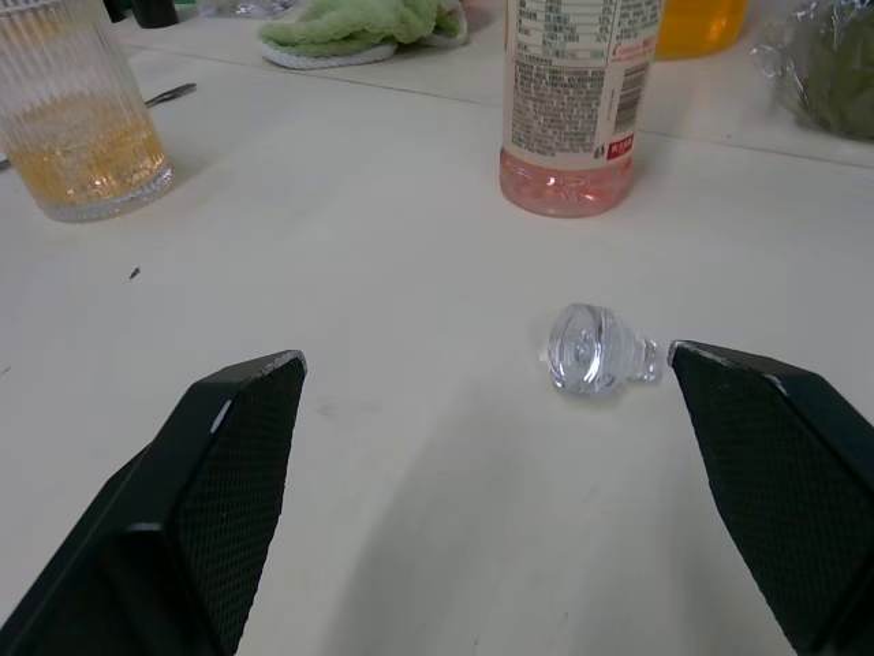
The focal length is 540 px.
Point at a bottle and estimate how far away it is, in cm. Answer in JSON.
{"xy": [578, 55], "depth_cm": 20.1}
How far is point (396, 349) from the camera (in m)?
0.184
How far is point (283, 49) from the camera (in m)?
0.416
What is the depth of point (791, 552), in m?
0.069
